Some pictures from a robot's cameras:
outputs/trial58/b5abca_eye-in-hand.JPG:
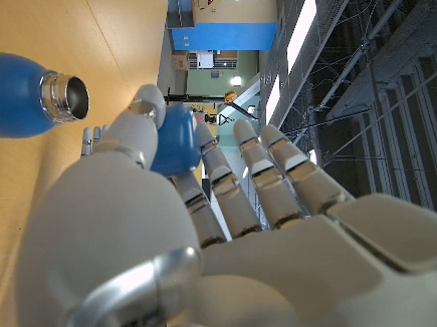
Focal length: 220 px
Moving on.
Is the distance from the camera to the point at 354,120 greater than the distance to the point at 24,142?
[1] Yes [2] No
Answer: [1]
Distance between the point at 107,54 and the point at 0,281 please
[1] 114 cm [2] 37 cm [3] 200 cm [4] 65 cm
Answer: [4]
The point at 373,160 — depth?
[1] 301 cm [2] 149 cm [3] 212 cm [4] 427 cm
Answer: [4]
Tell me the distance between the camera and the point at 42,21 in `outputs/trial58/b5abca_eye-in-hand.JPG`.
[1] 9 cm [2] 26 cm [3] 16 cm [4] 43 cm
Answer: [4]
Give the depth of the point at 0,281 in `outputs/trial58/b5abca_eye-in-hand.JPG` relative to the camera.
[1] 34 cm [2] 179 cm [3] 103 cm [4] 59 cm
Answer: [1]
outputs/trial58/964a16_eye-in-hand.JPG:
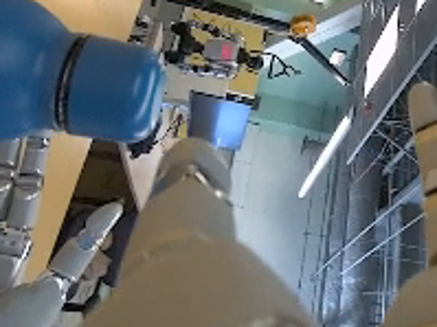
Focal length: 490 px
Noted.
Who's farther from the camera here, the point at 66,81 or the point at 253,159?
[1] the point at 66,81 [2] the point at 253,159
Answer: [2]
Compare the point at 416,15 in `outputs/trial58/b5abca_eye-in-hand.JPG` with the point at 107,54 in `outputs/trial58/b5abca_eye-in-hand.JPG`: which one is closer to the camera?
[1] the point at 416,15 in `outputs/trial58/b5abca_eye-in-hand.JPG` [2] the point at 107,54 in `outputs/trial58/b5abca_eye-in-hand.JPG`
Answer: [2]
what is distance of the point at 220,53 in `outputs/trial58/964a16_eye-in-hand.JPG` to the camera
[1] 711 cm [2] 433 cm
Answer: [2]
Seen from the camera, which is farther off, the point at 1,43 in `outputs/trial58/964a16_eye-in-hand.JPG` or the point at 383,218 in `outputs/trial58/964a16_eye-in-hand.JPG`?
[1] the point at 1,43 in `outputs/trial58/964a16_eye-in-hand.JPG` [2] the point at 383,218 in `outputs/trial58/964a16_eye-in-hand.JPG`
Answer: [2]
